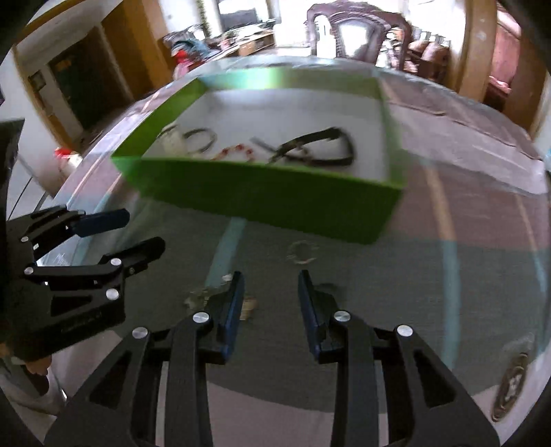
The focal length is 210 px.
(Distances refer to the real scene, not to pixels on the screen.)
distance the spot at (x=205, y=193) to the spot at (x=94, y=254): 18.3 centimeters
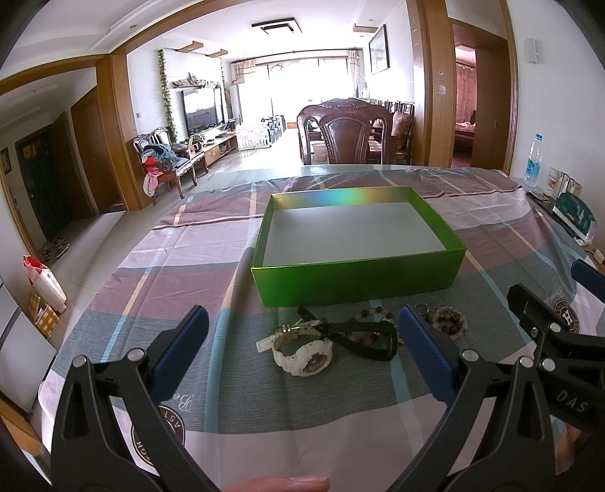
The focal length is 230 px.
distance the spot at (x=405, y=133) to the spot at (x=233, y=190): 238.3 centimeters
